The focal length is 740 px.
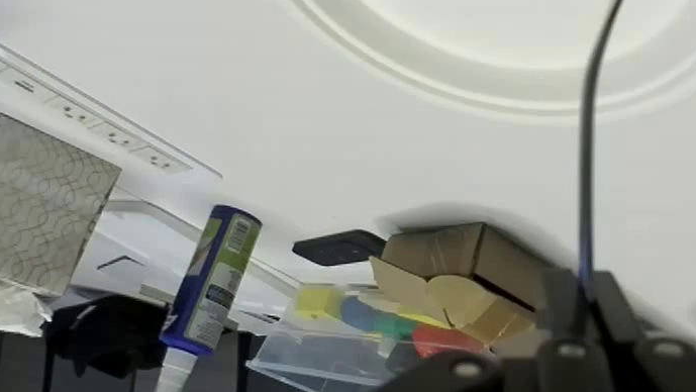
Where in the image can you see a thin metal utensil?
[589, 122]

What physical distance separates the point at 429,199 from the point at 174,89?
197mm

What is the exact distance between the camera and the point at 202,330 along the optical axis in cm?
68.9

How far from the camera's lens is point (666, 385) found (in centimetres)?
11.1

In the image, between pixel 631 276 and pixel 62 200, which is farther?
pixel 62 200

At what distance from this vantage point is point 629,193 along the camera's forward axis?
0.44 metres

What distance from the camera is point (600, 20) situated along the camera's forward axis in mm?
315

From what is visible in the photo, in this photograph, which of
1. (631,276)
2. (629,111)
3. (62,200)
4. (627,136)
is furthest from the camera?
(62,200)

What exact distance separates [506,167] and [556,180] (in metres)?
0.03

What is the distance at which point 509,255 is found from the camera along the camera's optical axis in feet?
1.88

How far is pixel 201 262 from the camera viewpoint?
2.323 feet

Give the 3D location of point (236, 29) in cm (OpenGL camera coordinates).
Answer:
(-6.1, 9.3, -43.1)

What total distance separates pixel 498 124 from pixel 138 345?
110.8 centimetres

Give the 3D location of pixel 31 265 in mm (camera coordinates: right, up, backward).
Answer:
(-271, -61, -677)

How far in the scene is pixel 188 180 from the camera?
692 mm

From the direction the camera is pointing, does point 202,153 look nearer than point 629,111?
No

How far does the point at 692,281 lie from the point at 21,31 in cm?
50.2

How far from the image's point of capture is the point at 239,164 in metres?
0.62
